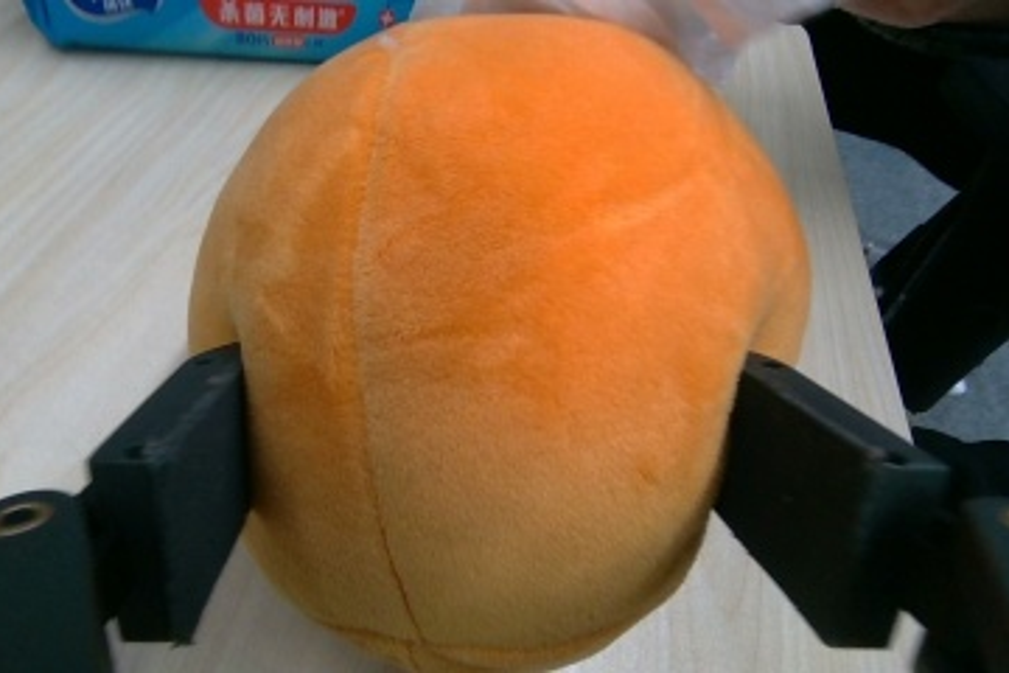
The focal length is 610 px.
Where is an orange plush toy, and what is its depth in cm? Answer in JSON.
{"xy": [503, 262], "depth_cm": 7.1}
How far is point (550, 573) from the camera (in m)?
0.071
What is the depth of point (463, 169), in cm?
7.3
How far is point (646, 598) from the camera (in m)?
0.077
